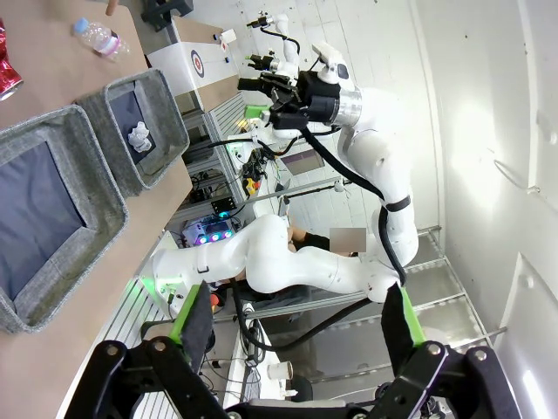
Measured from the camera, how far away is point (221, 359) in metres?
1.035

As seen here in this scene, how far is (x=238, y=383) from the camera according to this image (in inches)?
38.36

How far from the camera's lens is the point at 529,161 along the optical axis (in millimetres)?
1655

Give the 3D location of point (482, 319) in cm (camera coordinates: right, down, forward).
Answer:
(214.2, 113.2, 278.6)

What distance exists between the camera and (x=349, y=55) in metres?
2.927

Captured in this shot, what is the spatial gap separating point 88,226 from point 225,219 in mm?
2030

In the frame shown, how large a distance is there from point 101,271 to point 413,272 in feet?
12.130

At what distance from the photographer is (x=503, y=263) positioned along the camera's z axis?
2269 mm

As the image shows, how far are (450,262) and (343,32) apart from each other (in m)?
2.941

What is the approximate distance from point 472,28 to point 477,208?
5.355 feet

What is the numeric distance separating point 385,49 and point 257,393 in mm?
3182

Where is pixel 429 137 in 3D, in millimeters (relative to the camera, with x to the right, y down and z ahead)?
(1661, -863, 3250)

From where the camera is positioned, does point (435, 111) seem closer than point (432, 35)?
No

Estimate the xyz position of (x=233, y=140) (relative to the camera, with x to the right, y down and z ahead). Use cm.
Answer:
(-28.5, -42.9, 179.4)

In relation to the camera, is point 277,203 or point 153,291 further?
point 277,203

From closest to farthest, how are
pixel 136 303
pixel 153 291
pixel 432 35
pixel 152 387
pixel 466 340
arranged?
pixel 152 387
pixel 136 303
pixel 153 291
pixel 432 35
pixel 466 340

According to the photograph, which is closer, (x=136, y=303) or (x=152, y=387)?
(x=152, y=387)

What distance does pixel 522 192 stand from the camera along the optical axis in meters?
1.827

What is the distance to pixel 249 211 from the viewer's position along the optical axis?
217.3 centimetres

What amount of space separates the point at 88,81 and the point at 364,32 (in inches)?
118.45

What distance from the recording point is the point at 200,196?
2299 millimetres

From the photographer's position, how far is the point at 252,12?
2.772 meters

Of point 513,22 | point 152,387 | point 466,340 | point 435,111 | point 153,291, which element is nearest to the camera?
point 152,387
